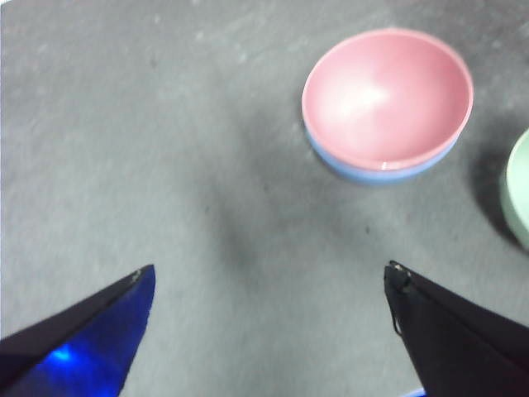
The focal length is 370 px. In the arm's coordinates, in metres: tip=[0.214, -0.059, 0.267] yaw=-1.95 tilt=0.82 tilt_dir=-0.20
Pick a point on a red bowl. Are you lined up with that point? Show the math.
Red bowl: at (388, 94)
Going straight down, the gripper lands at: (323, 341)
Offset right in the image ≈ 0.092 m
Offset up in the image ≈ 0.257 m
Image right, in the arm's axes = (cos(yaw), sin(yaw)) = (cos(-1.95), sin(-1.95)) = (-0.370, -0.929)
Image up, in the arm's axes = (-sin(yaw), cos(yaw)) = (0.929, -0.370)
Move = offset right * image right + offset up * image up = 0.092 * (-0.370, -0.929) + 0.257 * (0.929, -0.370) = (0.205, -0.181) m
Goal = tip + move = (0.214, -0.059) + (0.205, -0.181) = (0.419, -0.240) m
Length of the move = sqrt(0.205^2 + (-0.181)^2) = 0.273 m
Lined up (within 0.02 m)? 0.273 >= 0.02, so no
